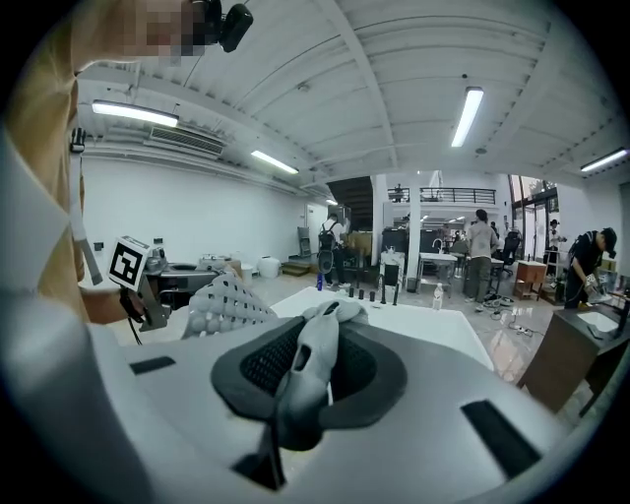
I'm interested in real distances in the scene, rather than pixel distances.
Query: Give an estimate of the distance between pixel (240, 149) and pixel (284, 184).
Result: 1.53 m.
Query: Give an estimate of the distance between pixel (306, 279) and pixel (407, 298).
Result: 2.20 m.
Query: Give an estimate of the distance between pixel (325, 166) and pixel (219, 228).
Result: 2.70 m.
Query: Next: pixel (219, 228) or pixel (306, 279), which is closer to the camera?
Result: Pixel (219, 228).
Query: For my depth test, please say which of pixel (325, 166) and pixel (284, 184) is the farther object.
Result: Pixel (284, 184).
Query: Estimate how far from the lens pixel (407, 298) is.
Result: 2.30 m.
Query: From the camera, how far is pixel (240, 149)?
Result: 2.34 m.
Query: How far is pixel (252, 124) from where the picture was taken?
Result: 1.63 m.
